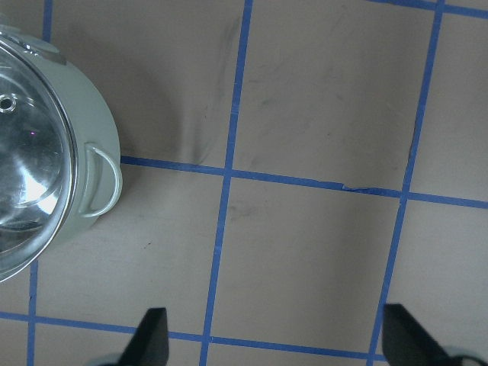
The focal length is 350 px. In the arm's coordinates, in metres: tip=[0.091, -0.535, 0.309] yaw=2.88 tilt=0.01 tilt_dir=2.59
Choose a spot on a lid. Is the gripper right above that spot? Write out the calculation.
Lid: pixel (36, 146)
Spot straight below the gripper: (253, 204)
Error right in the picture ≈ -0.257 m
Error up in the picture ≈ 0.079 m
Picture right, in the arm's axes = (cos(yaw), sin(yaw)) = (cos(2.88), sin(2.88)) = (-0.966, 0.259)
Picture up, in the arm's axes = (-sin(yaw), cos(yaw)) = (-0.259, -0.966)
Move = error right × picture right + error up × picture up = -0.257 × (-0.966, 0.259) + 0.079 × (-0.259, -0.966) = (0.228, -0.143) m
Target = tip + move = (0.091, -0.535) + (0.228, -0.143) = (0.319, -0.678) m
Length of the move = √(0.228² + (-0.143)²) = 0.269 m
Lined up (within 0.02 m)? 0.269 ≥ 0.02, so no
